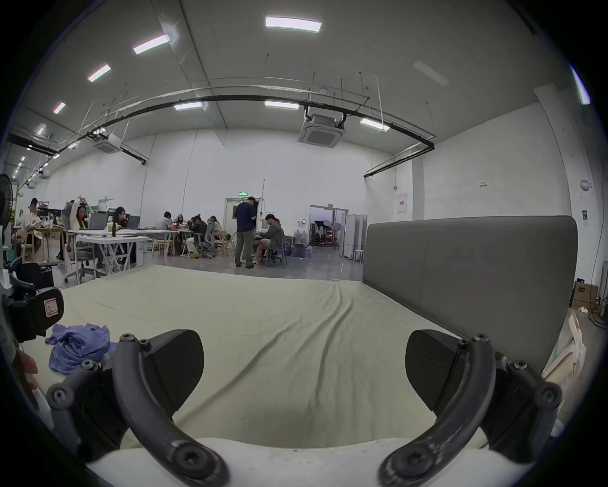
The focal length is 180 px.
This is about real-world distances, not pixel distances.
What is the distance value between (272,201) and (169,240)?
424.7cm

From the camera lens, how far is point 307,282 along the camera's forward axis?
54.71 inches

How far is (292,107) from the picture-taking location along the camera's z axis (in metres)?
4.995

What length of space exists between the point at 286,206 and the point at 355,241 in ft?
10.179

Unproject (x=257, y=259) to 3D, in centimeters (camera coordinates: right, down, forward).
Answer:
(-112.5, 37.0, 422.1)

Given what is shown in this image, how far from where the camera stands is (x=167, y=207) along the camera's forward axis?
623.8cm

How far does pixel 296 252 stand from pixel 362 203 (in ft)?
12.495

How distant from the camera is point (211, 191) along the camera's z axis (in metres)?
6.596

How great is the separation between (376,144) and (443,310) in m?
8.616

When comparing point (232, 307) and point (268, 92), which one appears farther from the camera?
point (268, 92)

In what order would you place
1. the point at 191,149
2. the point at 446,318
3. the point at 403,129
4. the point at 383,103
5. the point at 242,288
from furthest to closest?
the point at 191,149, the point at 383,103, the point at 403,129, the point at 242,288, the point at 446,318

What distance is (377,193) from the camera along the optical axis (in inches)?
309.85

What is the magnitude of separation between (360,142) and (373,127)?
4.624 feet

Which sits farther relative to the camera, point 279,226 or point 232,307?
point 279,226

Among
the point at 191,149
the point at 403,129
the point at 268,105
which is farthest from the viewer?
the point at 191,149

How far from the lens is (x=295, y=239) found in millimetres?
6875

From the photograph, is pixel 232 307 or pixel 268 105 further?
pixel 268 105

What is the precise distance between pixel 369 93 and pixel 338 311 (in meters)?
5.921

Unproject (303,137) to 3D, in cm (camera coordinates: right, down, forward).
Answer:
(-0.7, -265.0, 401.7)

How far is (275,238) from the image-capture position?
429.7 cm

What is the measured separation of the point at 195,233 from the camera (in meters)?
4.154

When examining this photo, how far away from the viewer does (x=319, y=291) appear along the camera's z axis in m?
1.171

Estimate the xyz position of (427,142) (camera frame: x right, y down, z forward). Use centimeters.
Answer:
(345.5, -282.7, 375.6)
